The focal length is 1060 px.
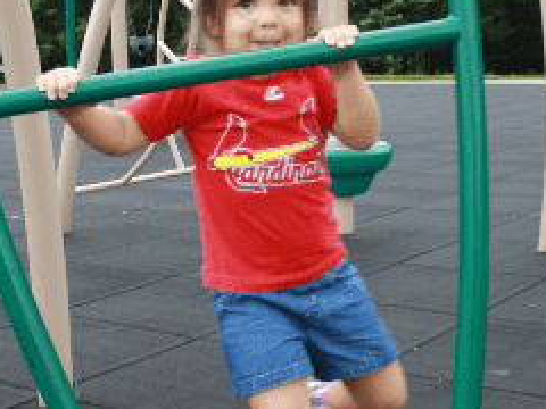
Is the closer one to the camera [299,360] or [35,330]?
[35,330]

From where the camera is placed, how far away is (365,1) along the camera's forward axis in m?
31.9

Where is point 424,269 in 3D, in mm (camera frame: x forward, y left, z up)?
(4093, -576, -244)

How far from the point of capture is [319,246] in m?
1.89

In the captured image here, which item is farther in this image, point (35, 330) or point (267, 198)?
point (267, 198)

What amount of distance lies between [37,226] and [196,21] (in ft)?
2.23

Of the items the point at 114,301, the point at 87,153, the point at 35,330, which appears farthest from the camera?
the point at 87,153

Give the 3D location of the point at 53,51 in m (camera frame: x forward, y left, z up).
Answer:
(31.35, 6.60, 4.61)

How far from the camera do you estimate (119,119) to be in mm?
1837

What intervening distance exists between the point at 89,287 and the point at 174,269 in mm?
396

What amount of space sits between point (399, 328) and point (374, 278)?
66 cm

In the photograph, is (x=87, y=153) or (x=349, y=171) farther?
(x=87, y=153)

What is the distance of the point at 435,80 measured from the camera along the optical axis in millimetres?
17978

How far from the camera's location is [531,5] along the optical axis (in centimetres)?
3459

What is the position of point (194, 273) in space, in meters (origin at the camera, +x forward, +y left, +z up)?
(4.10, 0.30, -0.26)

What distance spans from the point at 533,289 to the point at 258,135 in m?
2.12

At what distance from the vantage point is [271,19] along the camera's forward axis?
1.87 metres

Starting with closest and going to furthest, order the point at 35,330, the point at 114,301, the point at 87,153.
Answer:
the point at 35,330, the point at 114,301, the point at 87,153

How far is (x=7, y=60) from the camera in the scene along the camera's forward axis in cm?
233

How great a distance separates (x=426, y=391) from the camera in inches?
108

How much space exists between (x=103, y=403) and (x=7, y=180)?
14.9ft

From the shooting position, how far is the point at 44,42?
31.4 meters

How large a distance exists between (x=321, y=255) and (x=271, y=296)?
4.8 inches
